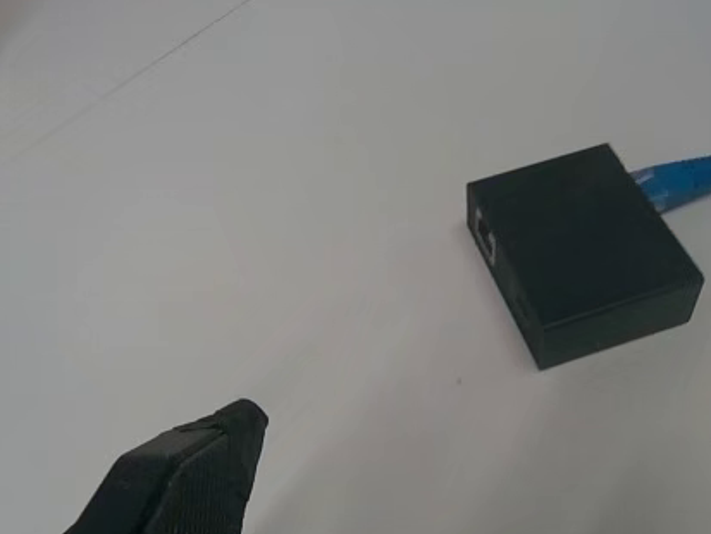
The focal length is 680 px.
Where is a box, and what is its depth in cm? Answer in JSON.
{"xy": [581, 252], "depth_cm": 17.1}
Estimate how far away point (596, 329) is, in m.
0.168
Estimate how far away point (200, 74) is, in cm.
26.0
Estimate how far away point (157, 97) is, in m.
0.255
